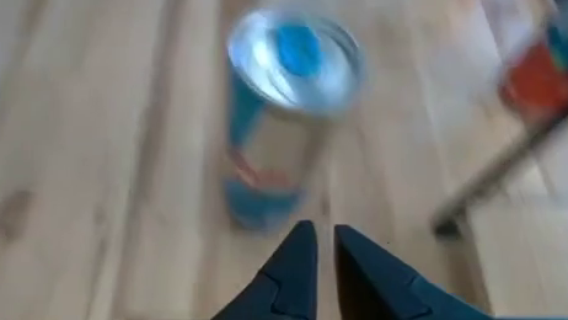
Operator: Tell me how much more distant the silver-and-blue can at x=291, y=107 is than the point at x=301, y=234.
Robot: 2.0in.
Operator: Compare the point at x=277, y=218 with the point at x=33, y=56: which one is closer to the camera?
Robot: The point at x=277, y=218.
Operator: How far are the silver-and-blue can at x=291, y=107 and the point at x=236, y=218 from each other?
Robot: 5.0in.
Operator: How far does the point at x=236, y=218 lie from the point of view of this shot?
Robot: 10.0in.
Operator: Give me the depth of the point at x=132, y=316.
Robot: 8.7in.
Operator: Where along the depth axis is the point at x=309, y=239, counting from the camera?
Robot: 3.6in.
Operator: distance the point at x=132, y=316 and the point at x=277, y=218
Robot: 3.9in.
